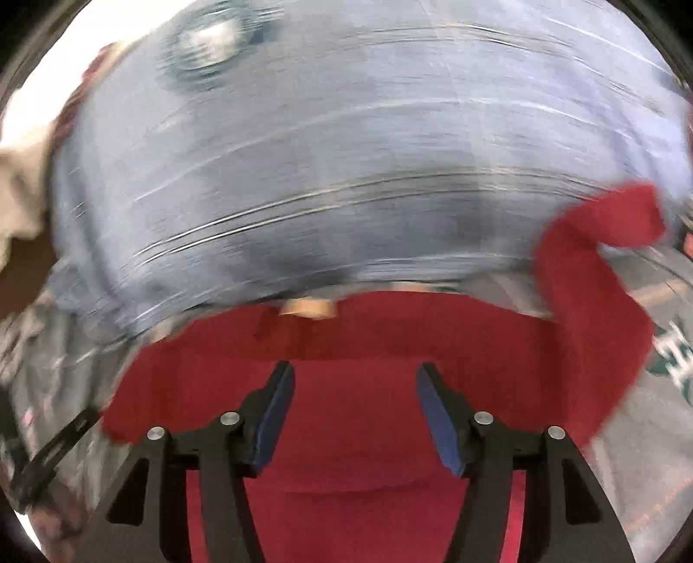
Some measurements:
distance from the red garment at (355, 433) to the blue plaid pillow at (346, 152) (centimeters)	22.4
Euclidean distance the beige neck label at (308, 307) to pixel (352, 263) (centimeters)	6.5
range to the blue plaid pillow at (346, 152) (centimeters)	21.6
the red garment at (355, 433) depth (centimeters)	14.7
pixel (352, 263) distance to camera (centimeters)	27.6
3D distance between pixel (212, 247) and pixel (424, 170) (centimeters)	23.9
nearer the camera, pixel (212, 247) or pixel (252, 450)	pixel (252, 450)
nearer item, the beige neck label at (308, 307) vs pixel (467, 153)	pixel (467, 153)
